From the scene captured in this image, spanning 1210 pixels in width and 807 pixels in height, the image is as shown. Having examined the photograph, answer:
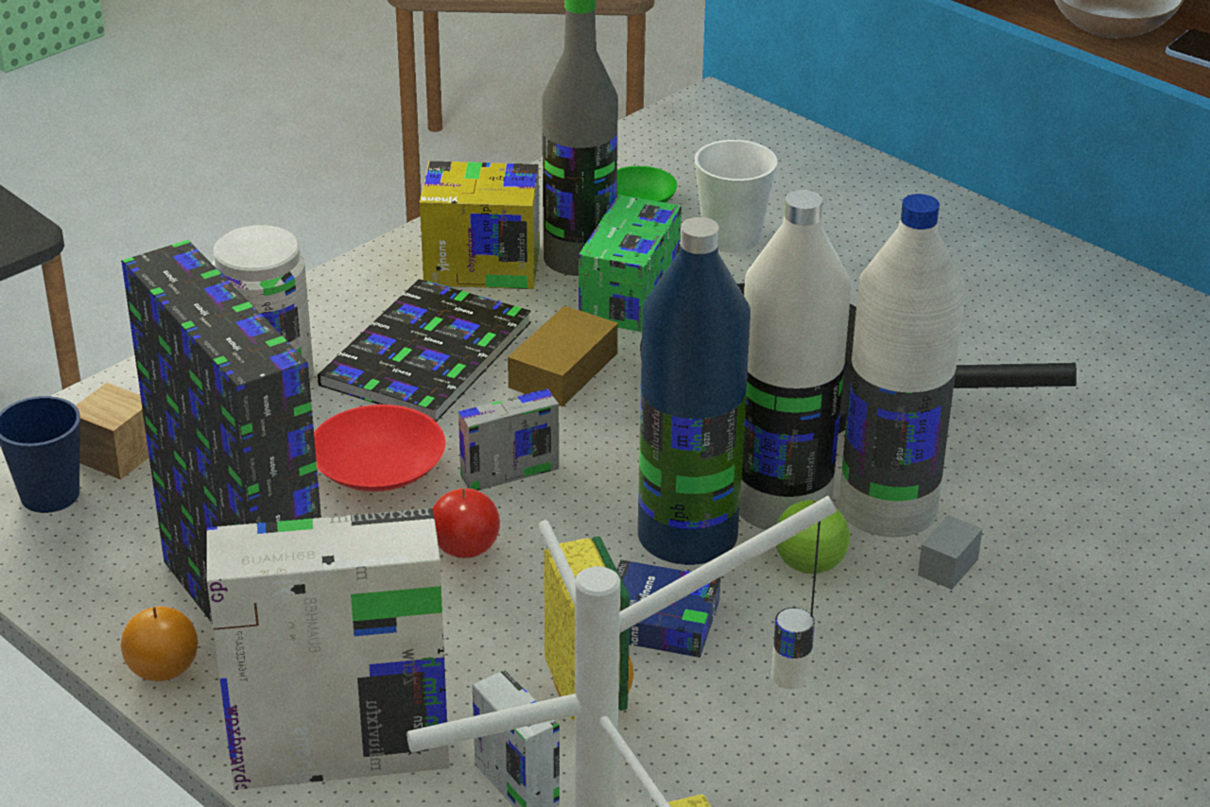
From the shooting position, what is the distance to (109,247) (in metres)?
3.777

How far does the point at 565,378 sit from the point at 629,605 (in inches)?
25.08

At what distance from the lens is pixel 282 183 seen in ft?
12.990

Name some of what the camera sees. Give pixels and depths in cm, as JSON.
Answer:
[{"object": "block", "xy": [112, 431], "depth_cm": 192.9}, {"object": "box", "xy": [216, 408], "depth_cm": 161.0}]

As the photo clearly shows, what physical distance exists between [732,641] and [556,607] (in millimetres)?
364

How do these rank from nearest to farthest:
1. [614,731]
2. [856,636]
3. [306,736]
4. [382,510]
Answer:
1. [614,731]
2. [306,736]
3. [856,636]
4. [382,510]

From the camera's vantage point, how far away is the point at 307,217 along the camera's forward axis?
386.3 cm

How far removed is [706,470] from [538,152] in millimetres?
2318

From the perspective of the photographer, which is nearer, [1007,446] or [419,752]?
[419,752]

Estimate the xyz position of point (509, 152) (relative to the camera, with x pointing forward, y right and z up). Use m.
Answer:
(4.061, -0.179, 0.467)

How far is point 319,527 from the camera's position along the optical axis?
1.578 metres

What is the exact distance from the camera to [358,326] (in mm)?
2166

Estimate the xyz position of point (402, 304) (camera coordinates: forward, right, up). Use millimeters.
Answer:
(2173, -202, 98)

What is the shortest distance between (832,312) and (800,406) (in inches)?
3.63

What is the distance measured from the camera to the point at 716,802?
5.396 feet

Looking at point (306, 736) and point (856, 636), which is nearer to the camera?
point (306, 736)

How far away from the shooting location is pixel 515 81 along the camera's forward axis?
14.082 feet

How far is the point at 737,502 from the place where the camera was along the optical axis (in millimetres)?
1867
